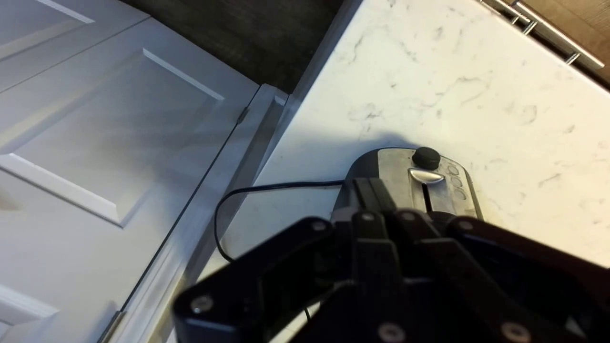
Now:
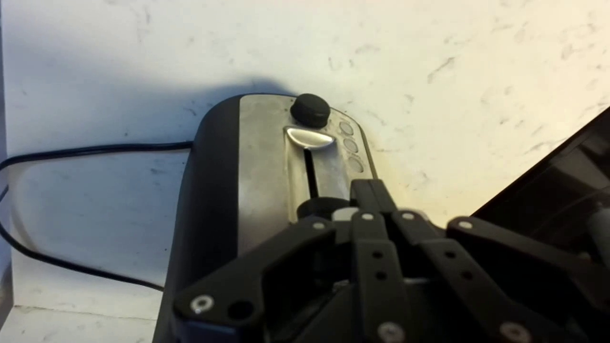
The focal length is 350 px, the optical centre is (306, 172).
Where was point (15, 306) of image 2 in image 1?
hidden
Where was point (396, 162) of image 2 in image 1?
hidden
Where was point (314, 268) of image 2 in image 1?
on the gripper
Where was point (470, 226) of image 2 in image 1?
on the gripper
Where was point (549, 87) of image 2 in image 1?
out of view
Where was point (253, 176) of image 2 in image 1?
hidden
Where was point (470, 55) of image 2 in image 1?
[577, 173]
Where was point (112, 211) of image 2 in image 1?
hidden
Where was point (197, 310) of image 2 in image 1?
on the gripper
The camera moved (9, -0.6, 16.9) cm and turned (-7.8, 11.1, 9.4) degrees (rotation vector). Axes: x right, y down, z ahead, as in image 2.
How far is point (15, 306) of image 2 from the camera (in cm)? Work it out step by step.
In image 1: hidden, so can't triangulate
Estimated depth ≈ 48.8 cm
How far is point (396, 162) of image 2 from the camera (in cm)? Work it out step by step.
In image 1: hidden, so can't triangulate
Estimated depth ≈ 38.1 cm
